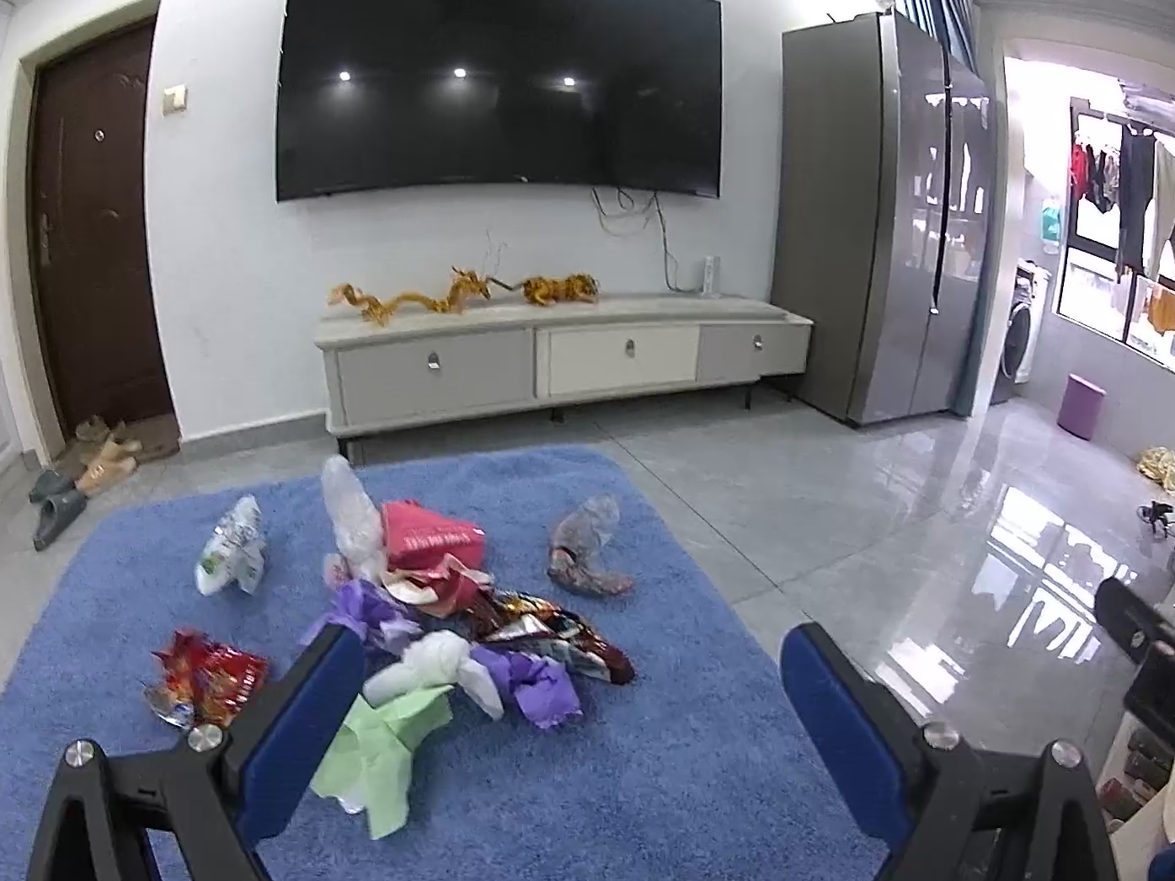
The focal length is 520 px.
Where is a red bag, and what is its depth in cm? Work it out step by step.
Pixel: (419, 539)
Edges: (385, 535), (484, 535)
Span in pixels = 484 - 385 = 99 px
True span ≈ 7.2 cm
Distance from the camera = focal length * true span / span in pixels = 520 * 7.2 / 99 = 37.8 cm
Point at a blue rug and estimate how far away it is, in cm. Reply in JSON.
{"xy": [671, 846], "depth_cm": 19.3}
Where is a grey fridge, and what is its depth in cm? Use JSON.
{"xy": [886, 128], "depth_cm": 129.8}
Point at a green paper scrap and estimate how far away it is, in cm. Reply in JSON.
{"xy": [367, 763], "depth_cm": 19.6}
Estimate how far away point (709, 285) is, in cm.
193.8
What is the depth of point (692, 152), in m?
1.612
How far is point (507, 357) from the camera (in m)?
1.507
